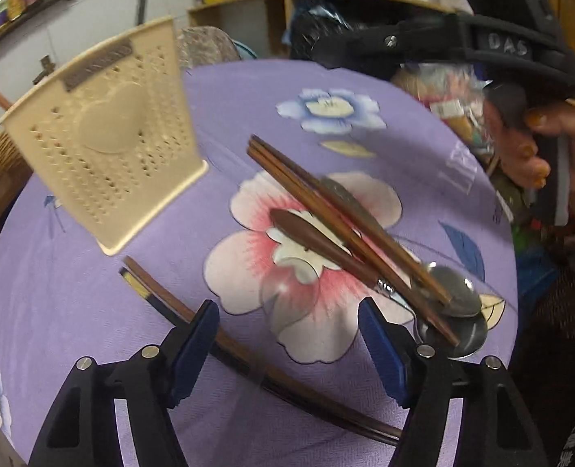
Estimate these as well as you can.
How far does the camera sit from the spot at pixel <245, 433>? Answer in a sentence.
Answer:
It's roughly 0.105 meters from the lens.
i need the depth for the spot at pixel <293, 113>
Tell me briefly.
Answer:
0.294 meters from the camera.
Estimate the distance between the camera and the spot at pixel <244, 378>. Tell me briefly.
Answer:
Estimated at 0.125 meters.
Please report the distance between the lens and the spot at pixel <414, 169>. Tell me briefly.
Answer:
0.224 meters or so.
Depth to the spot at pixel <361, 263>, please. Tell me briefly.
Answer:
0.162 meters, roughly.
Would the spot at pixel <379, 224> be more than 0.32 meters from the camera in this shot? Return a boolean.
Answer:
False
Camera distance of the spot at pixel <451, 282>? Tell me briefly.
Answer:
0.149 meters or so.
Estimate, in the real 3D scene, the distance from the spot at pixel <244, 378> to the spot at pixel <293, 113>. Answer in a sentence.
Answer:
It's about 0.292 meters.
